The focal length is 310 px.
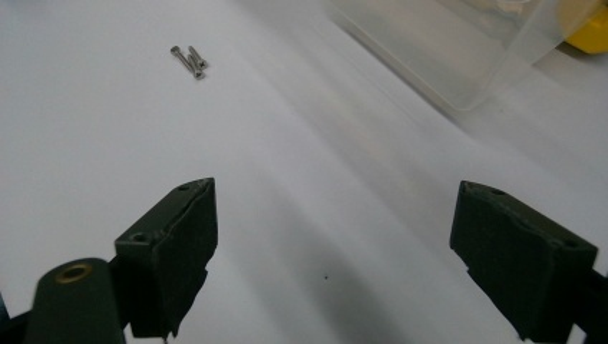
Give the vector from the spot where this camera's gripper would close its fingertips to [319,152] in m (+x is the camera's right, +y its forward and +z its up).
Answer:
(0.000, 0.060, 0.017)

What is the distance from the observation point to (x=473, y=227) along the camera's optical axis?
85 millimetres

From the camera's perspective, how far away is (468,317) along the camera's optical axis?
0.131 m

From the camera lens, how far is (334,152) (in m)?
0.171

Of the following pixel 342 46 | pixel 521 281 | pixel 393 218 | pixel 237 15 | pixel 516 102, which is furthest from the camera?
pixel 237 15

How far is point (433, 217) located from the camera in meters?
0.151

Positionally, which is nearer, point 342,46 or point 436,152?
point 436,152

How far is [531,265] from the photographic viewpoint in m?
0.067

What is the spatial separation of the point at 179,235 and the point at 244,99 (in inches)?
5.34

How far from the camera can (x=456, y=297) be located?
13.5cm

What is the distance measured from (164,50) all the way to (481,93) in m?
0.208

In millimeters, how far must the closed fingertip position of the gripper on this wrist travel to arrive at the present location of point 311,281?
55

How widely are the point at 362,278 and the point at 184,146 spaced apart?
12.3cm

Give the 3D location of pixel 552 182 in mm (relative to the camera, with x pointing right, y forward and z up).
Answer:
(122, 152, -5)

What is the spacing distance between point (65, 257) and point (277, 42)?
0.178 meters

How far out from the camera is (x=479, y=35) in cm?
19.5

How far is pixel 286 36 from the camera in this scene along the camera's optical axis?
213 millimetres

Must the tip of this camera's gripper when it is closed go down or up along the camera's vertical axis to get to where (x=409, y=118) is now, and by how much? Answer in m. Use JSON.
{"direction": "up", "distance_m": 0.037}

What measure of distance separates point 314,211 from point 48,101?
0.201m

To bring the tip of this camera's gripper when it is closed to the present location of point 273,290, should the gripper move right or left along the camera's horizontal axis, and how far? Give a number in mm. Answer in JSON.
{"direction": "left", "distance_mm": 23}

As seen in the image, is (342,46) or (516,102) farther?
(342,46)

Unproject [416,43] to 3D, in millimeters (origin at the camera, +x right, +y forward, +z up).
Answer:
(72, 198, 82)

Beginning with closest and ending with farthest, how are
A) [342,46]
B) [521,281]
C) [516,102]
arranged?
[521,281] → [516,102] → [342,46]

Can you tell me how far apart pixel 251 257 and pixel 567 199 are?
15.4 cm

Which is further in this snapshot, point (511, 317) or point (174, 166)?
point (174, 166)

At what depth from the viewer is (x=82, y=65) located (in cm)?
22.4

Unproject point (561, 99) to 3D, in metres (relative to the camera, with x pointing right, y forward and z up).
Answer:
(0.142, 0.171, 0.040)
